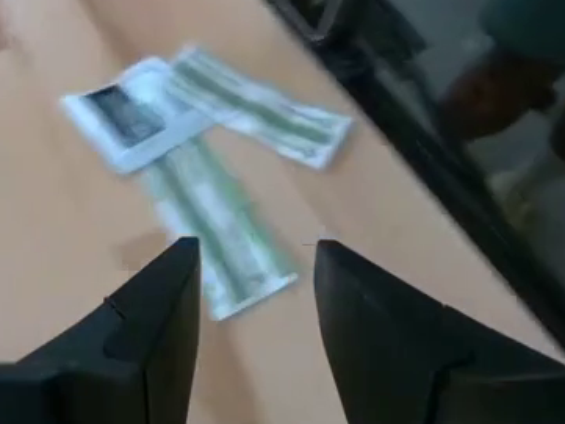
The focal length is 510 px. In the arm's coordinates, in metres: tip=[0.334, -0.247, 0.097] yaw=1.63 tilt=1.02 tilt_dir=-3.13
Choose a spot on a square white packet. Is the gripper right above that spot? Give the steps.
Square white packet: at (125, 114)
Where the gripper would land: (232, 386)
Offset right in the picture ≈ -0.048 m
Offset up in the picture ≈ 0.117 m
Picture right, in the arm's axes = (cos(yaw), sin(yaw)) = (cos(1.63), sin(1.63)) = (-0.059, 0.998)
Picture up, in the arm's axes = (-sin(yaw), cos(yaw)) = (-0.998, -0.059)
Move = offset right × picture right + offset up × picture up = -0.048 × (-0.059, 0.998) + 0.117 × (-0.998, -0.059) = (-0.114, -0.055) m
New position = tip + move = (0.334, -0.247) + (-0.114, -0.055) = (0.220, -0.302) m
Length of the move = √((-0.114)² + (-0.055)²) = 0.127 m
Lined up (within 0.02 m)? 0.127 ≥ 0.02, so no
